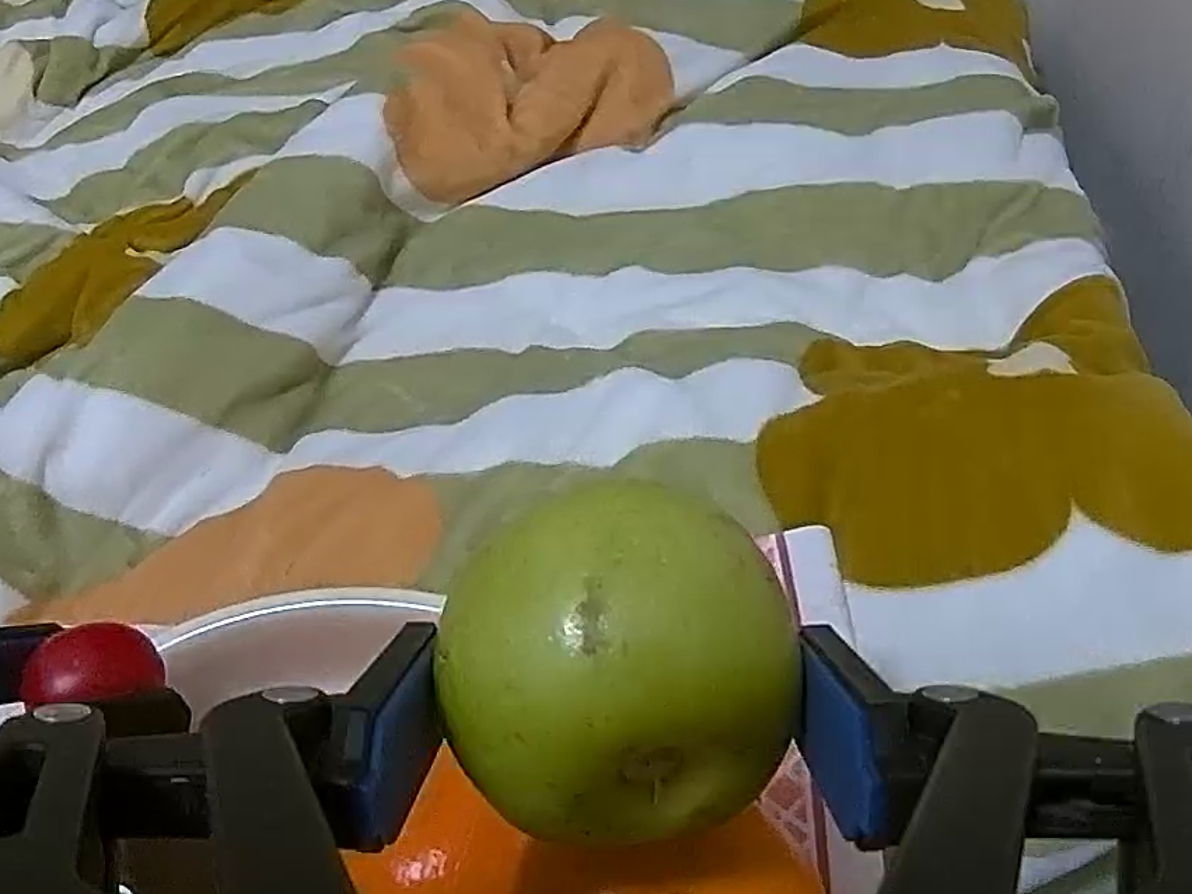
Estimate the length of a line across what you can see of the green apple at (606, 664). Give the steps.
Real size ≈ 4.5 cm
Opposite edges: (437, 703), (794, 622)
Apparent size = √((794 − 437)² + (703 − 622)²) = 366 px
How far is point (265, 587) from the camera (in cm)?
46.1
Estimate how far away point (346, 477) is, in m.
0.525
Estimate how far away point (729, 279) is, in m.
0.643
